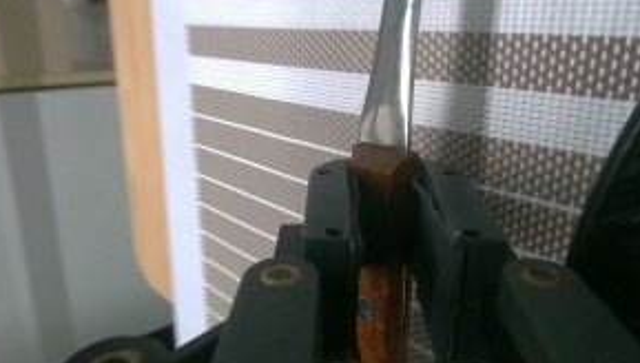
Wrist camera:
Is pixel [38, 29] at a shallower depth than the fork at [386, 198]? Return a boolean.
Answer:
false
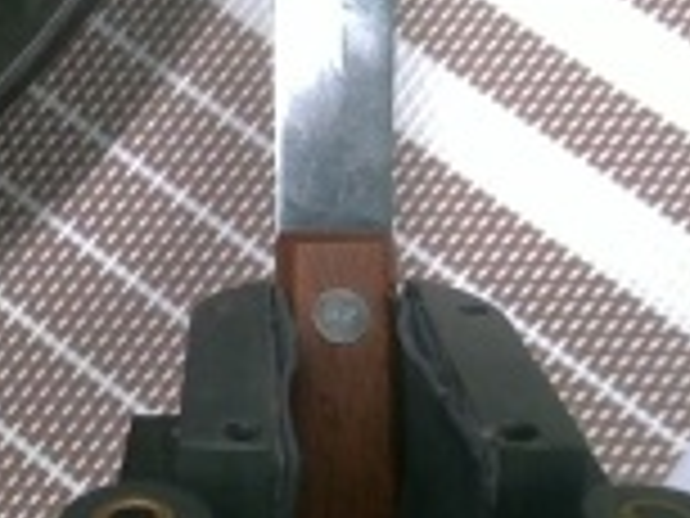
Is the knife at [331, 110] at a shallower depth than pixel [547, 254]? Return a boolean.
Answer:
true
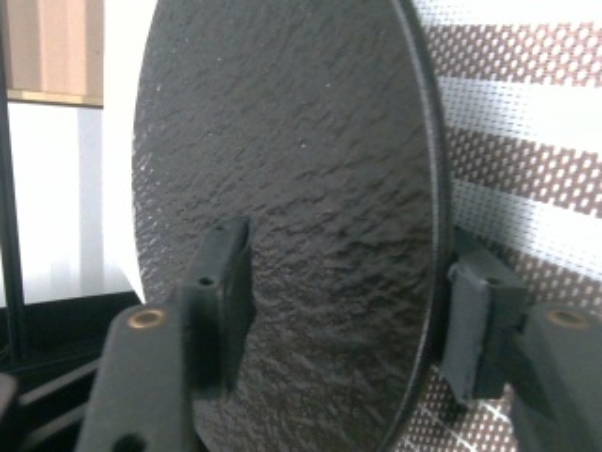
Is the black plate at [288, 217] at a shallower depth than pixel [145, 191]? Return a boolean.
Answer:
true
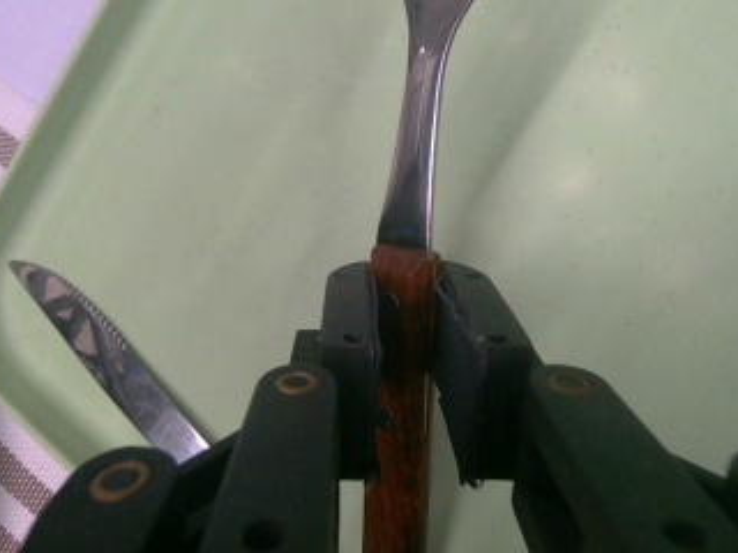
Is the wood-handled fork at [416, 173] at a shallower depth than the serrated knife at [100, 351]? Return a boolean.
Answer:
true
